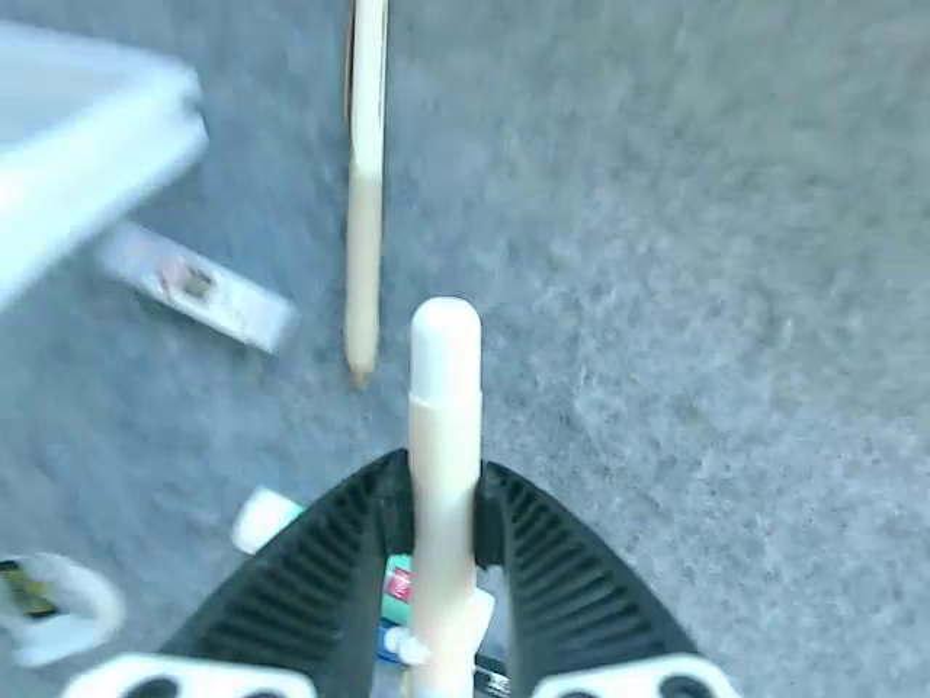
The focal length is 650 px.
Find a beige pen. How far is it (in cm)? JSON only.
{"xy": [369, 35], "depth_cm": 23.2}
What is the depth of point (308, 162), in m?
0.233
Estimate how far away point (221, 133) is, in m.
0.234
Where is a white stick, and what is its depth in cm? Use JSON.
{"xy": [446, 326], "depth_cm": 10.6}
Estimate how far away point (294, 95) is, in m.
0.235
